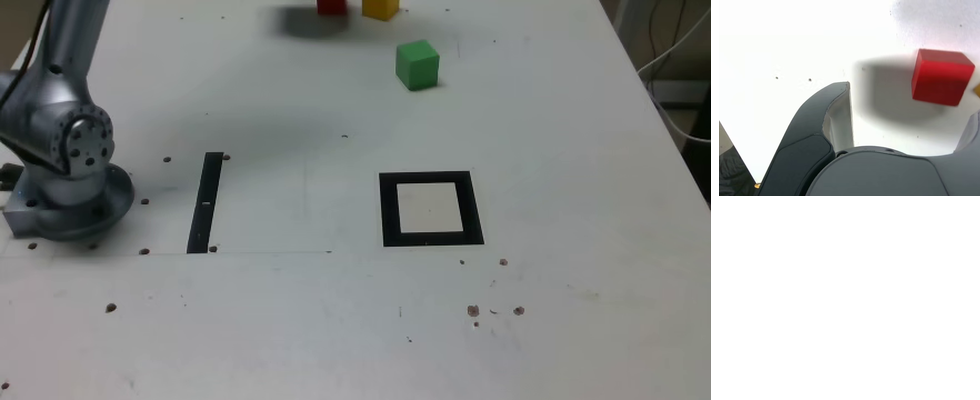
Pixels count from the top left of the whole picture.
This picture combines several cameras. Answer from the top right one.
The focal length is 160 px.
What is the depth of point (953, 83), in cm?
13.2
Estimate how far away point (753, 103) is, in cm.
29.2
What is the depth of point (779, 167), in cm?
6.3
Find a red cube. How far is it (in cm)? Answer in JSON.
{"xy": [941, 77], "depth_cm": 13.2}
